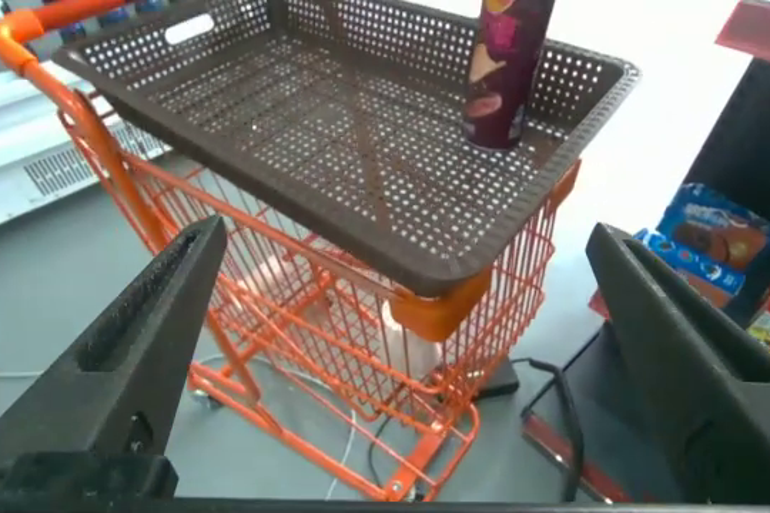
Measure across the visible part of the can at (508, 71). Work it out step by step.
Physical span ~ 5.9 cm
Edges: (470, 62), (534, 78)
Span in pixels = sqrt((534 - 470)**2 + (78 - 62)**2) = 66 px
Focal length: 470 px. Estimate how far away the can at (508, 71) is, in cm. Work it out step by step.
Depth = focal length * physical span / span in pixels = 470 * 5.9 / 66 = 42.0 cm
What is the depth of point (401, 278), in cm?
31.2
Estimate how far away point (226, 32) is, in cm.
64.4
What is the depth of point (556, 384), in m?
1.079
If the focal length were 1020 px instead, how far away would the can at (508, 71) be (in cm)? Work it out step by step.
Depth = focal length * physical span / span in pixels = 1020 * 5.9 / 66 = 91.2 cm
